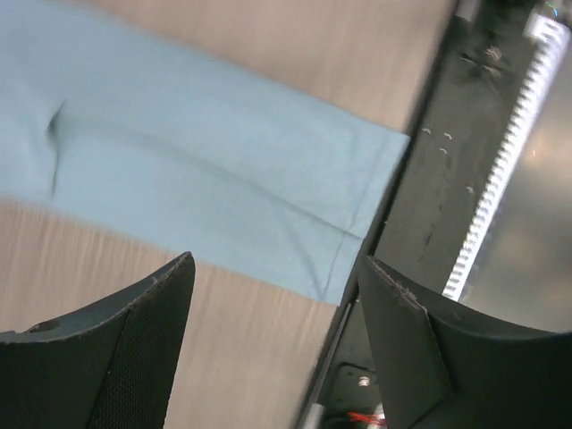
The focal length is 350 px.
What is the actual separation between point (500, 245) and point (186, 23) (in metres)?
0.473

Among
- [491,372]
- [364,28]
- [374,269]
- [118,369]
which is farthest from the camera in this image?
[364,28]

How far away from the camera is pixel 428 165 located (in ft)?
1.412

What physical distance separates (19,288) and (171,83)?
320mm

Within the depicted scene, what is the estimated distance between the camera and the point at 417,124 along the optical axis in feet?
1.397

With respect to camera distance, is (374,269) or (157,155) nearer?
(374,269)

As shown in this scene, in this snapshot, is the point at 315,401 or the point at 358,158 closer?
the point at 358,158

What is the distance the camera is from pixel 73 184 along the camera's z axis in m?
0.422

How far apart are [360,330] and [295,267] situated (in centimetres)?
12.1

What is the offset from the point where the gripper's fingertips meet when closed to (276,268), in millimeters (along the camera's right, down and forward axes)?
(-10, 48, 296)

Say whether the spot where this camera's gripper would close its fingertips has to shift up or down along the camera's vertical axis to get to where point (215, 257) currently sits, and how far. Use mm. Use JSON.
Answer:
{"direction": "down", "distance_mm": 34}

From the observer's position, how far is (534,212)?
44.5cm

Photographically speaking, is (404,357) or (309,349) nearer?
(404,357)

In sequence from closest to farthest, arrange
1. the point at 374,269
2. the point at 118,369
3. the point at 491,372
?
the point at 491,372, the point at 118,369, the point at 374,269

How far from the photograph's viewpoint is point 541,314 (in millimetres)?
464

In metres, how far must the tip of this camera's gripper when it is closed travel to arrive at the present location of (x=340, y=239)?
0.301

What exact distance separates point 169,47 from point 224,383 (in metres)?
0.426

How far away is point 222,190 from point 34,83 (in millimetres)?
251

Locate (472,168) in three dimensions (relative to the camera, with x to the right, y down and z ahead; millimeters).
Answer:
(230, -59, 432)

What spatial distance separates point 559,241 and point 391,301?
472mm

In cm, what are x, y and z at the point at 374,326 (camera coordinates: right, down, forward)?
(3.1, 3.9, 12.4)

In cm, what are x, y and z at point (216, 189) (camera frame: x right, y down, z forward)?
(-8.6, -3.2, 42.9)

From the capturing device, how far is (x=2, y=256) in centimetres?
43.1

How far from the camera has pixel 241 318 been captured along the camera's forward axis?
1.484 feet

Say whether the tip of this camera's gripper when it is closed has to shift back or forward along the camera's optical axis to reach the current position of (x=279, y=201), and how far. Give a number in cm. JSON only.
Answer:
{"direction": "forward", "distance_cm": 28.4}

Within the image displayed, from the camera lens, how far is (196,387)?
46.4cm

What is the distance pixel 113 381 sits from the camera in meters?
0.075
